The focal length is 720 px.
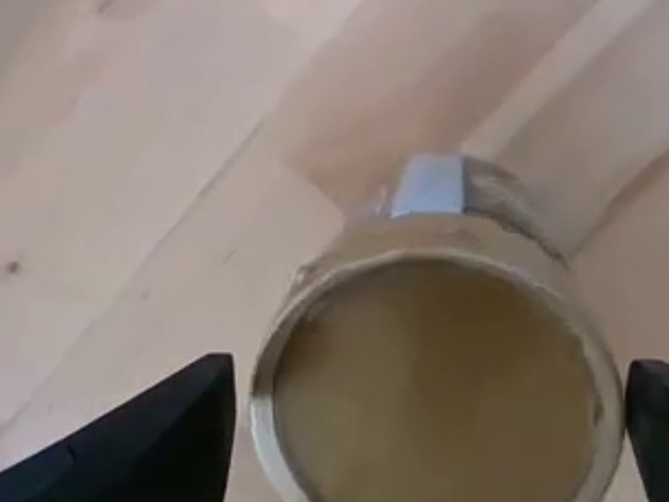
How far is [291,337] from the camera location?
91 mm

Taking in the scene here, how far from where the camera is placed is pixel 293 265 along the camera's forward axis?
0.226m

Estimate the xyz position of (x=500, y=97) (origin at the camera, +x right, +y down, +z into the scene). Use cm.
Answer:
(4.7, -4.3, 20.2)

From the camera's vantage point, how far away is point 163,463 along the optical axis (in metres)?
0.077

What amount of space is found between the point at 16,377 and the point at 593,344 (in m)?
0.227

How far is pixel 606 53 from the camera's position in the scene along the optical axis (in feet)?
0.636

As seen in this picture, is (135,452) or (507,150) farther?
(507,150)

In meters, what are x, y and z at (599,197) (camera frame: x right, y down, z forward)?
(0.076, -0.016, 0.204)

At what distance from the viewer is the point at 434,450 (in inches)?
3.59

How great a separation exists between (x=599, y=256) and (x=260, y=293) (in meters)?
0.105

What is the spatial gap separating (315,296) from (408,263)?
1.2 cm

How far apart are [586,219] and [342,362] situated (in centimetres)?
13.8

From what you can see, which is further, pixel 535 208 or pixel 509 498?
pixel 535 208

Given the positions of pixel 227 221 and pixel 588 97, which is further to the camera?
pixel 227 221

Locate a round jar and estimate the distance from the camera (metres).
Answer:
(436,404), 0.090 metres

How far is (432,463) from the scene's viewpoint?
3.60 inches

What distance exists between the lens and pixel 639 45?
19.2 centimetres

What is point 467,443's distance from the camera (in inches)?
3.57
